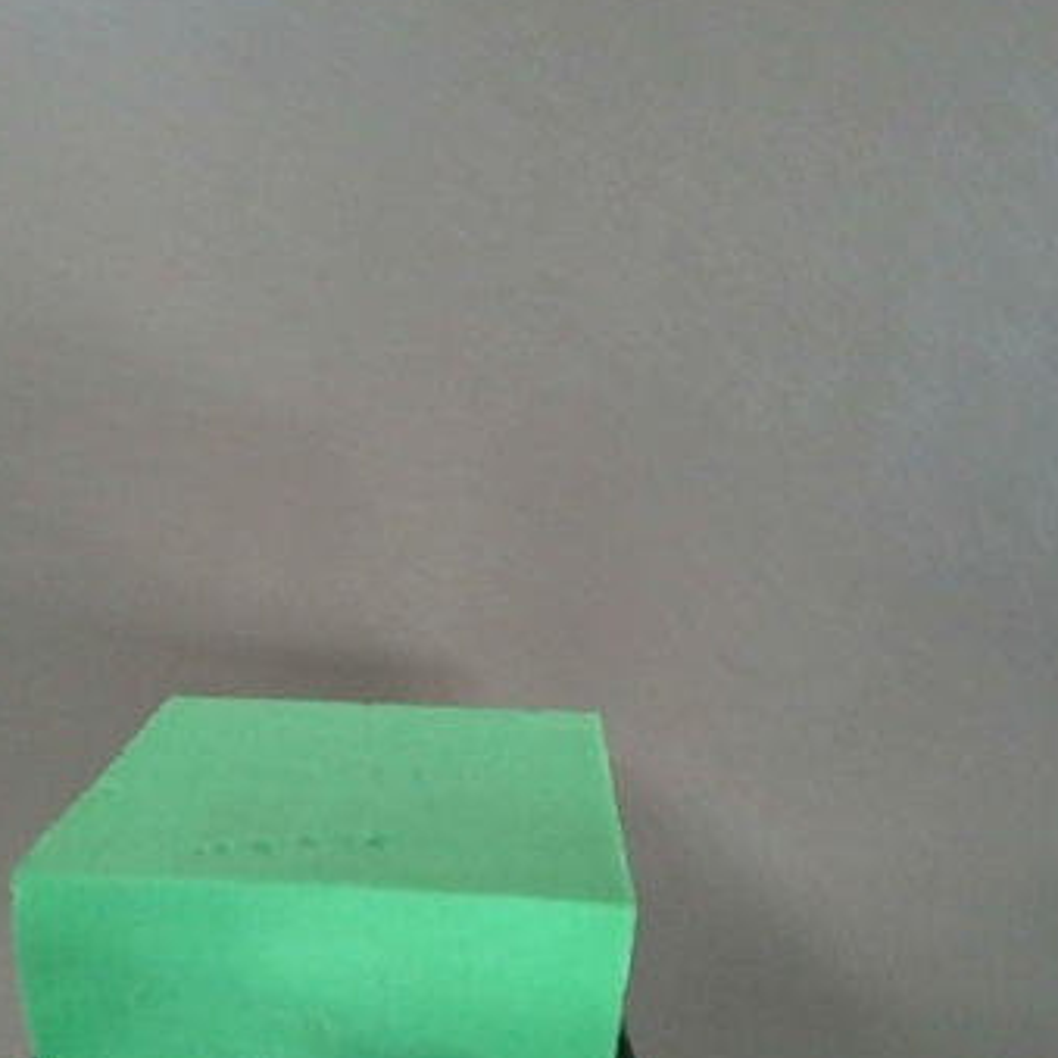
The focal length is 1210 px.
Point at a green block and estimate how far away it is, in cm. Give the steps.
Position in the image: (323, 934)
Edges: (32, 1039), (616, 1039)
Size in pixels = 616 - 32 = 584 px
Actual size ~ 6.1 cm
Distance = focal length * actual size / size in pixels = 1210 * 6.1 / 584 = 12.6 cm
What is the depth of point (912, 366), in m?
0.20
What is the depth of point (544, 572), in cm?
21.0
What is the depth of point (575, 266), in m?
0.20
